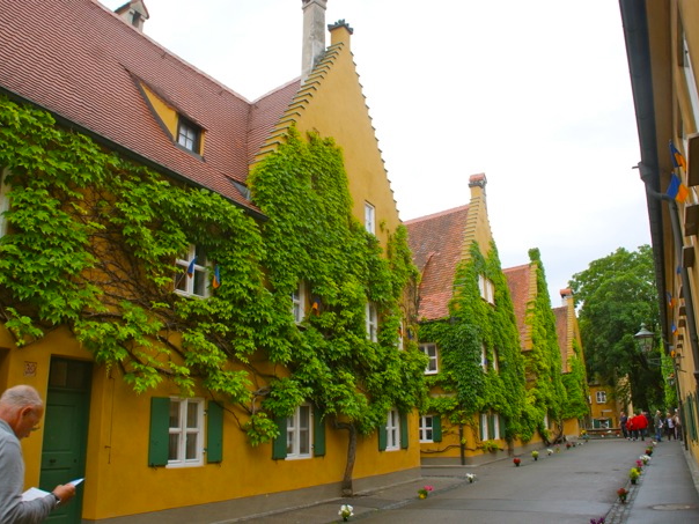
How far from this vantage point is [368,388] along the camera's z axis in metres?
17.0

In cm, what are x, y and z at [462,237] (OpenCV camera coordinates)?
(531, -114, 2926)

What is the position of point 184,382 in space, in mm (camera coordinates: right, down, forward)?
(-2910, 2123, 10905)

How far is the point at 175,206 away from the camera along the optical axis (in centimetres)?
1139

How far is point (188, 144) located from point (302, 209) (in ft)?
10.3

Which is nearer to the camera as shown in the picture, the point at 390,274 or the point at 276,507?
the point at 276,507

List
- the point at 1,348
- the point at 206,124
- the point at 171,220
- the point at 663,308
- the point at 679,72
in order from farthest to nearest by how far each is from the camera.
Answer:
1. the point at 663,308
2. the point at 206,124
3. the point at 171,220
4. the point at 1,348
5. the point at 679,72

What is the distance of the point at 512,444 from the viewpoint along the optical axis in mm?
29918

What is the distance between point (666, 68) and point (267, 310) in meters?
8.48

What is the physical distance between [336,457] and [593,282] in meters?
48.3

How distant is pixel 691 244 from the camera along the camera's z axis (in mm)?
10212

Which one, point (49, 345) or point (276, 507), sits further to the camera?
point (276, 507)

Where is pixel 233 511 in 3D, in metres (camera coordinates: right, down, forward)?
(-2.29, 4.93, 12.20)

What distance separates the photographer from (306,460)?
48.6 ft

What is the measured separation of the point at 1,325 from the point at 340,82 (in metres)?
13.3

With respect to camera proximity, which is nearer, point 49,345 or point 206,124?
point 49,345

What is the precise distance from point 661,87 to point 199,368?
8869mm

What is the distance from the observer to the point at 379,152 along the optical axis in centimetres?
2103

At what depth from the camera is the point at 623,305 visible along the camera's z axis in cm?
5151

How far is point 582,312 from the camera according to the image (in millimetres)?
56398

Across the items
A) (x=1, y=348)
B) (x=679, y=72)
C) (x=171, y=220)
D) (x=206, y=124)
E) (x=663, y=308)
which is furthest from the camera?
(x=663, y=308)

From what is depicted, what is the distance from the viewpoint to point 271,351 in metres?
13.2

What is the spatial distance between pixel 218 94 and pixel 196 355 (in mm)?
10684
